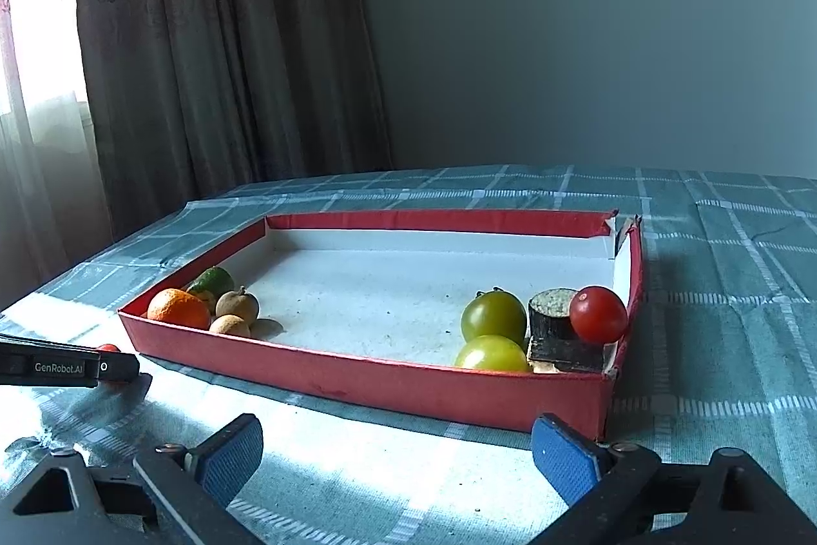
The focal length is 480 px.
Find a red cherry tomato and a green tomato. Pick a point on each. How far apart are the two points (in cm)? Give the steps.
Red cherry tomato: pixel (598, 315), depth: about 19.2 cm
Green tomato: pixel (498, 353), depth: about 19.7 cm
Gap in the image plane: about 4.6 cm
Depth gap = 19.7 - 19.2 = 0.5 cm
Total distance = sqrt(gap in the image plane^2 + depth gap^2) = sqrt(4.6^2 + 0.5^2) = 4.6 cm
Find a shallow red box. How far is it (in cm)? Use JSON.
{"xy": [351, 266], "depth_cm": 38.0}
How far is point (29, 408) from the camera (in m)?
0.258
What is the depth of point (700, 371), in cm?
20.4
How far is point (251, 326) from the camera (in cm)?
31.9
